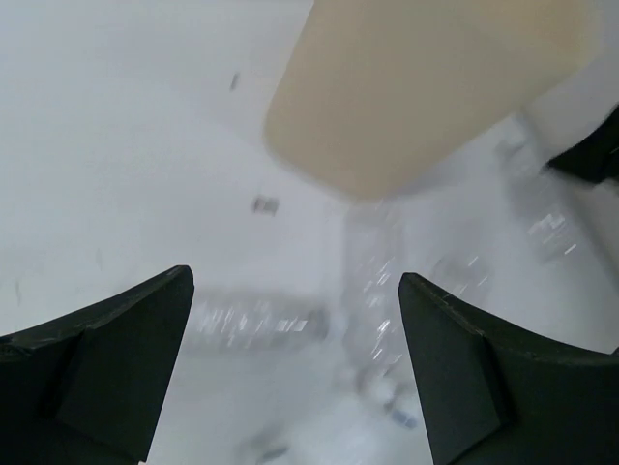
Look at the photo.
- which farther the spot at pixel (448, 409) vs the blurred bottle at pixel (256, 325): the blurred bottle at pixel (256, 325)
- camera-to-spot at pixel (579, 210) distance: 67.7 centimeters
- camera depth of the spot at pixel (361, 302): 43.7 centimeters
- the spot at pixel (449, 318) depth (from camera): 9.7 centimeters
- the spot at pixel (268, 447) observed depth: 34.5 centimeters
